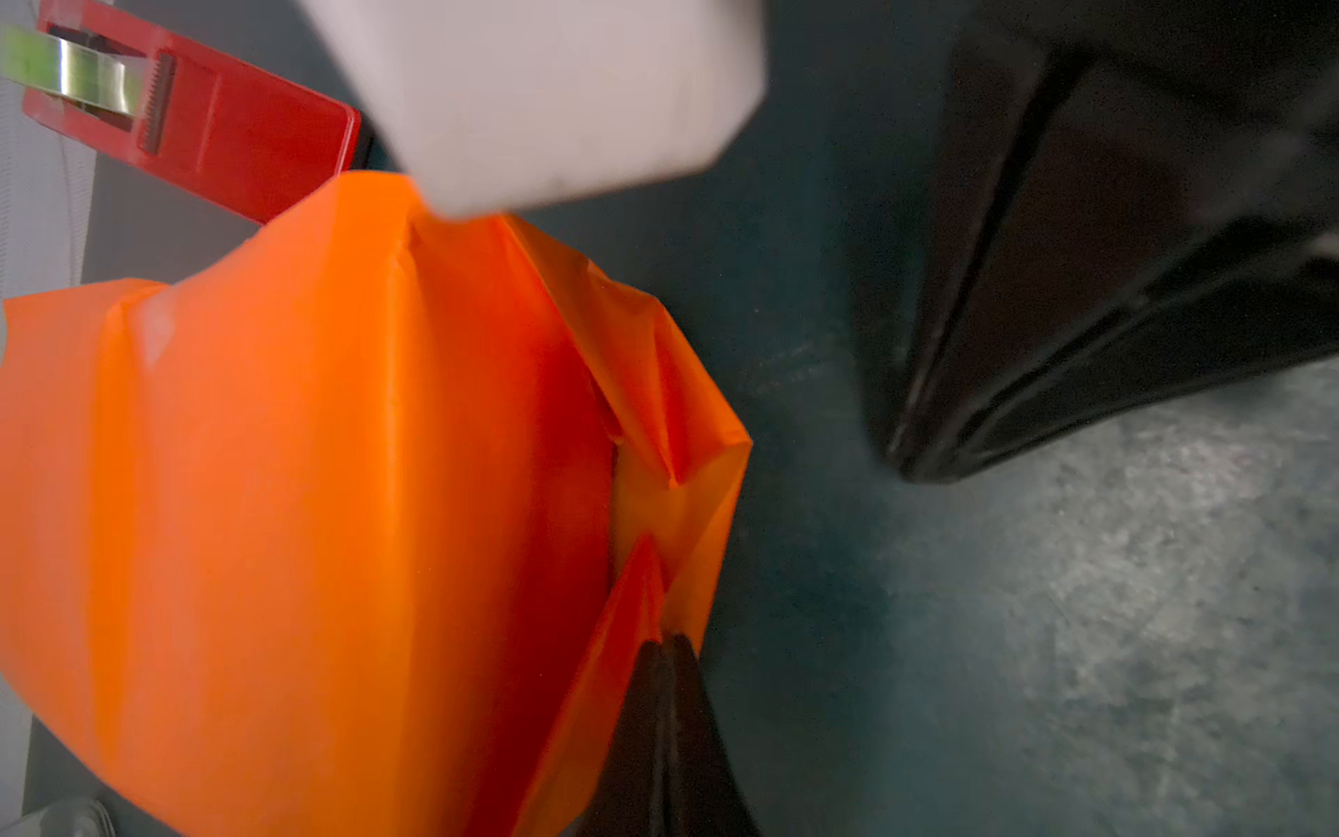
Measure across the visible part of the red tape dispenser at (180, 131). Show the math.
Real size ~ 5.0 cm
Edge pixels: (161, 178), (214, 50)
Size in the image = sqrt((214 - 161)**2 + (178 - 50)**2) = 139 px
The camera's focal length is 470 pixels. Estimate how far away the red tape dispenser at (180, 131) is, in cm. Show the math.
Distance = focal length * real size / size in the image = 470 * 5.0 / 139 = 16.9 cm
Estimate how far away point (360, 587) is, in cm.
8.1
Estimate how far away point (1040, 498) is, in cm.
10.5
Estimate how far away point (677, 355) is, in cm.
12.5
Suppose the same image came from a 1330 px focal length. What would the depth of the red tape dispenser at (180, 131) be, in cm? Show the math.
Distance = focal length * real size / size in the image = 1330 * 5.0 / 139 = 47.8 cm
